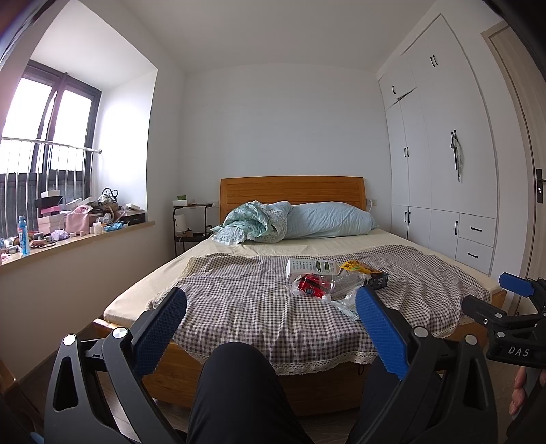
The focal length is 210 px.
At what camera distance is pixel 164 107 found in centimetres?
192.0

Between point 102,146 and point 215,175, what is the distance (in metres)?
1.514

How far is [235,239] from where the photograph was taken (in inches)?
64.09

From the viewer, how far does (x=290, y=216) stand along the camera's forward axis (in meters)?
1.842

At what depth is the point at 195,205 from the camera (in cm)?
217.6

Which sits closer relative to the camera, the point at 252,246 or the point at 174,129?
the point at 252,246

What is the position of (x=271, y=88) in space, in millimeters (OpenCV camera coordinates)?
(22, -1840, 2314)

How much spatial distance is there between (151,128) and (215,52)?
52.46 inches

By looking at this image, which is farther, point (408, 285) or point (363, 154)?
point (363, 154)

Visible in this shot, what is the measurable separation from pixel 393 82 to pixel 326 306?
9.154 feet

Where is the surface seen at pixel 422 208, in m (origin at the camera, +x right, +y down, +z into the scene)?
(1.594, -0.221, 1.766)

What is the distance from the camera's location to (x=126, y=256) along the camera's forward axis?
57.16 inches

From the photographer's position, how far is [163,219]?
6.867ft

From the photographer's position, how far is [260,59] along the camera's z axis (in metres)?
2.161

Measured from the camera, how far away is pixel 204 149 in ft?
8.027

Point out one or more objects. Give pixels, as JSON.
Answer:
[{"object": "cluttered window sill", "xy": [78, 232]}]

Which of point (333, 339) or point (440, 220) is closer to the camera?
point (333, 339)

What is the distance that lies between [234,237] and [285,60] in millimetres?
2490
